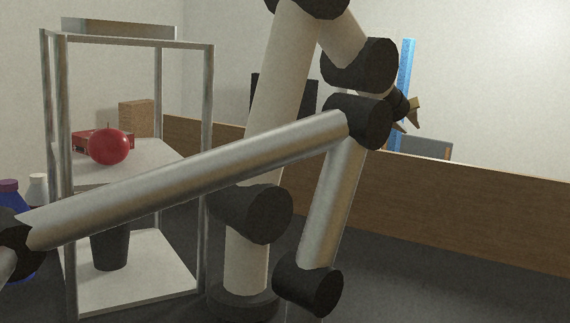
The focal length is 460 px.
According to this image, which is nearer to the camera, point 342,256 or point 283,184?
point 342,256

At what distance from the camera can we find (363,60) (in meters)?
0.718

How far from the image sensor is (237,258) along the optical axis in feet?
2.266

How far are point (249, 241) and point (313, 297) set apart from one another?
192mm

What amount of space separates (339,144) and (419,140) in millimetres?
2312

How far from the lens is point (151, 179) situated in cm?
48.4

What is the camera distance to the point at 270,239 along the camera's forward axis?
681 mm

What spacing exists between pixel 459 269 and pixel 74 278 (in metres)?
0.709

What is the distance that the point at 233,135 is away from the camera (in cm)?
125.8

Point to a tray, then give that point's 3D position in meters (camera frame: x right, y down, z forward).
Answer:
(117, 28), at (-0.243, -0.193, 0.666)

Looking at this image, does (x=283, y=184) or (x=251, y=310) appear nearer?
(x=251, y=310)

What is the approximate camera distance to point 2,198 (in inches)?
28.30

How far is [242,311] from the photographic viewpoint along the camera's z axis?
2.244 ft

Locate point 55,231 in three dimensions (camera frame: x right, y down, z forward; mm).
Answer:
(-232, 70, 461)

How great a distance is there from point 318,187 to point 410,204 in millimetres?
616

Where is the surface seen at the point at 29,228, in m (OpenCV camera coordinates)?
(-0.254, 0.067, 0.456)

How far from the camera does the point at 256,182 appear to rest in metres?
0.665

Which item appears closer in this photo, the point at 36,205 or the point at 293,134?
the point at 293,134
